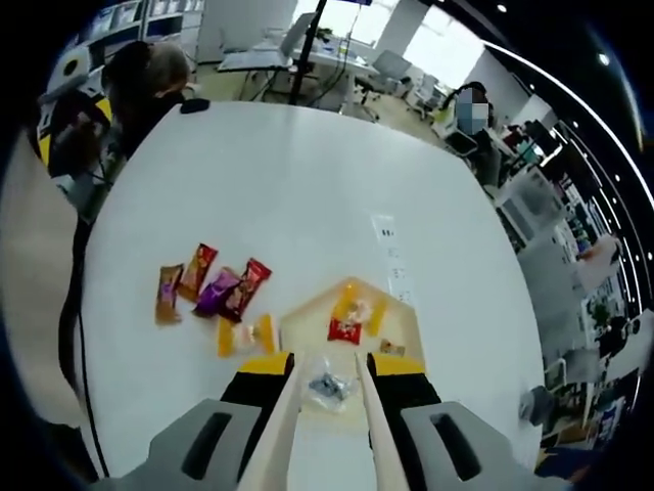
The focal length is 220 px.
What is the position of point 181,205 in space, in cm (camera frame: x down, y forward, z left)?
(-8.2, 30.5, 25.9)

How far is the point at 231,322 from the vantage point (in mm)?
240

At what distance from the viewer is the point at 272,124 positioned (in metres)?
0.490

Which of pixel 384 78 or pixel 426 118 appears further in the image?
pixel 426 118

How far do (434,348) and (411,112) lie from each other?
4361 millimetres

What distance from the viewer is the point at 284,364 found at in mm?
86

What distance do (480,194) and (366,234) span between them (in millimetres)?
637

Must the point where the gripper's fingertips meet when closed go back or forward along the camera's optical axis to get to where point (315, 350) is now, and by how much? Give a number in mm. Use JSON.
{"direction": "forward", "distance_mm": 134}

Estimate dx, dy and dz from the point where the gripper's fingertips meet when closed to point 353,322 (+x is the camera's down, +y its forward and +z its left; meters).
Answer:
(0.041, 0.158, -0.020)

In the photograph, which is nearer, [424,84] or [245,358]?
[245,358]

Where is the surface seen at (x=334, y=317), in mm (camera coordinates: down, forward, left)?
(89, 287, -6)

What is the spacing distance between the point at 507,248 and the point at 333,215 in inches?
25.47

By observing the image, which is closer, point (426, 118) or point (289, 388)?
point (289, 388)

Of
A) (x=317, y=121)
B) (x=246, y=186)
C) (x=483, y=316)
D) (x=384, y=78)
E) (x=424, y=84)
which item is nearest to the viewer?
(x=246, y=186)

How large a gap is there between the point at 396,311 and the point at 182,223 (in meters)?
0.366

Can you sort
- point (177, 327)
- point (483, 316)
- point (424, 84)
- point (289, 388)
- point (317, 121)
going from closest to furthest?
point (289, 388) → point (177, 327) → point (483, 316) → point (317, 121) → point (424, 84)

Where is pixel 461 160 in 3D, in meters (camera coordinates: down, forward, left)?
(-0.426, 0.803, -0.605)

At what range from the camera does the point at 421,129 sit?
2931 millimetres

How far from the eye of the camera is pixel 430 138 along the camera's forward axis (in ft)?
9.295

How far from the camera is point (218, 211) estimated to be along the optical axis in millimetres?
322

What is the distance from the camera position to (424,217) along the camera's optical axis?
0.474 m

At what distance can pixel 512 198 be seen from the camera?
3.973 feet

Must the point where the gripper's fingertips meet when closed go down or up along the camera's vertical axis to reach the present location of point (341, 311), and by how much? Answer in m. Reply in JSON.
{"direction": "down", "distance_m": 0.026}

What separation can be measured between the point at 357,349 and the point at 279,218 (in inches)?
9.38

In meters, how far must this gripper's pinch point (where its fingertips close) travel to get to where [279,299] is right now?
0.180

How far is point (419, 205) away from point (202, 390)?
1.840 ft

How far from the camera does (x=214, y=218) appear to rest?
12.38 inches
